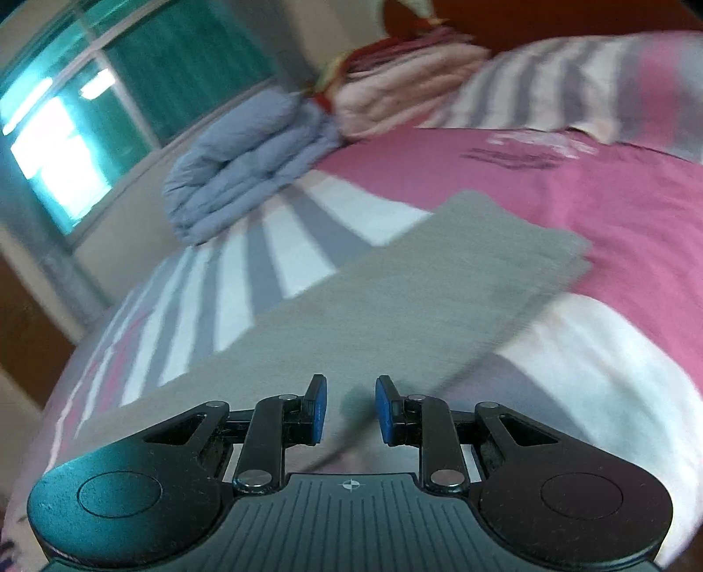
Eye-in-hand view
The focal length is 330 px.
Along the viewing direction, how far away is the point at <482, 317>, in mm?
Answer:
187 mm, roughly.
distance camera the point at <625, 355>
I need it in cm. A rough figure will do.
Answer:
That's 12 cm.
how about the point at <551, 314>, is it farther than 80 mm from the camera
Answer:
Yes
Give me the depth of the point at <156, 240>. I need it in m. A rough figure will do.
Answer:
It's about 1.55 m away.
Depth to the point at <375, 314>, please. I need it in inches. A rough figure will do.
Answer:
Somewhere near 9 in.
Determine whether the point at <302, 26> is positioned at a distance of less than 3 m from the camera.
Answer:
Yes
